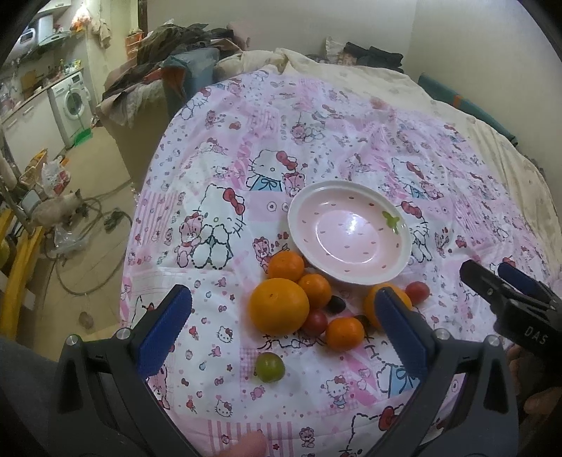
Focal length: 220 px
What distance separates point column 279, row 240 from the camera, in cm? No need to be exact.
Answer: ~30 cm
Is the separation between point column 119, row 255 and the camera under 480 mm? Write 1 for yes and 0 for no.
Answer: 0
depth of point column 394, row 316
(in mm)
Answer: ~79 mm
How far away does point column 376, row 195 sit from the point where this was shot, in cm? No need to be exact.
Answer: ~36 cm
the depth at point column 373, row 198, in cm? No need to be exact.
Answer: ~36 cm
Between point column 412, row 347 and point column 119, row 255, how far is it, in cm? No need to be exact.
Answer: ~105 cm
